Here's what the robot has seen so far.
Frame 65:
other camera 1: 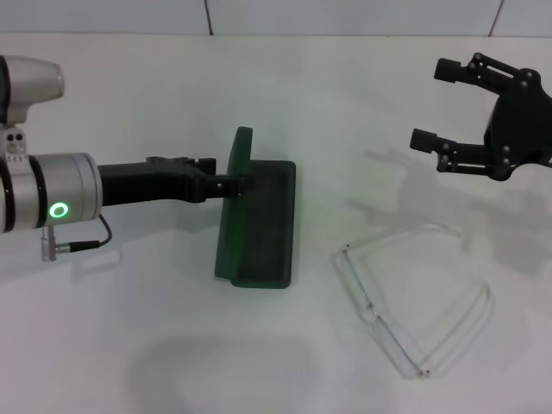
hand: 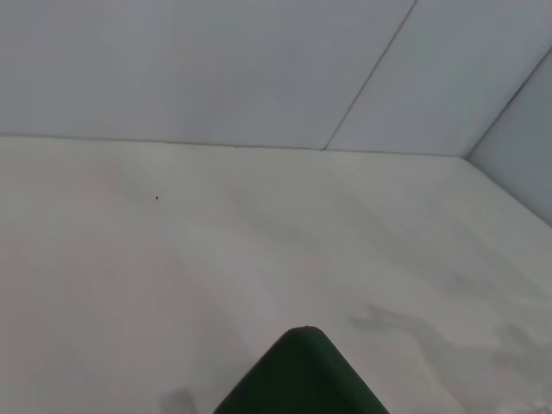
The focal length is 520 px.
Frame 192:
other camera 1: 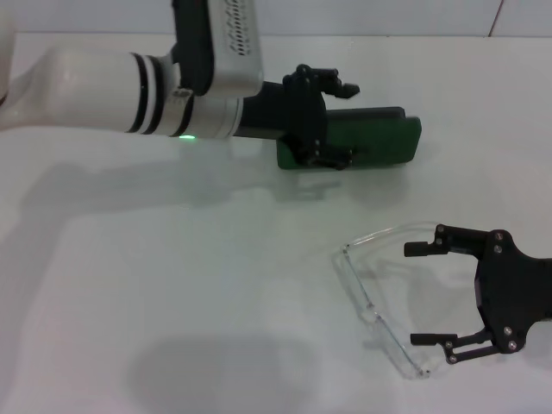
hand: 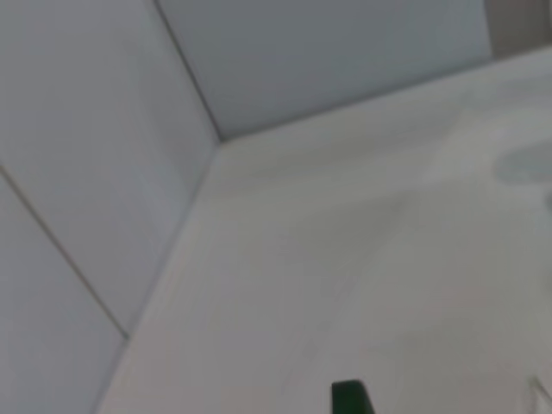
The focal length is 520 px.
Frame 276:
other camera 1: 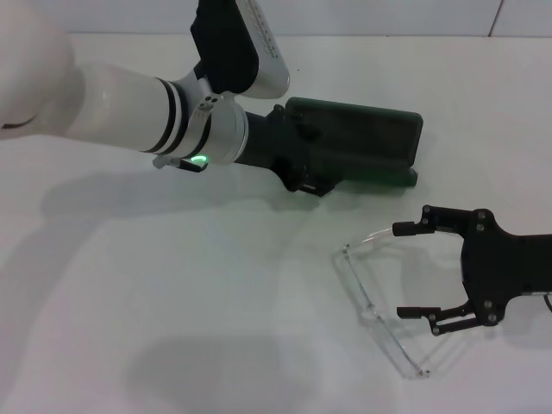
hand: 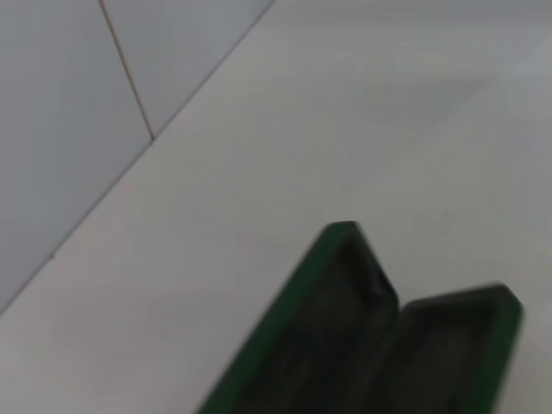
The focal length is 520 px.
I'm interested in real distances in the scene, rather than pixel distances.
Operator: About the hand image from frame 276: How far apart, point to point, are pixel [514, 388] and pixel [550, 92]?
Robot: 265 mm.
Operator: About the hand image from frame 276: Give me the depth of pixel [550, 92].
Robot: 417 mm.
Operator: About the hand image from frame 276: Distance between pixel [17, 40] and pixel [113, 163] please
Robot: 117 mm.
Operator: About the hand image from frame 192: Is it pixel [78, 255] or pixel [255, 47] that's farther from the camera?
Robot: Pixel [255, 47].
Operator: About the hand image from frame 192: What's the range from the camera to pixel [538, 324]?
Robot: 339 mm.
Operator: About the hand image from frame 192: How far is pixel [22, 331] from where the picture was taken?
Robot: 367 mm.
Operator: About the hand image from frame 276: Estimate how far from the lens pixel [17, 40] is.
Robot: 313 mm.
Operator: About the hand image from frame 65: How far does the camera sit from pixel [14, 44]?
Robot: 309 mm.
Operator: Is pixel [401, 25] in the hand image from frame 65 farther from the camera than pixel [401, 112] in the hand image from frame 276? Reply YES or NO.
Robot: YES.
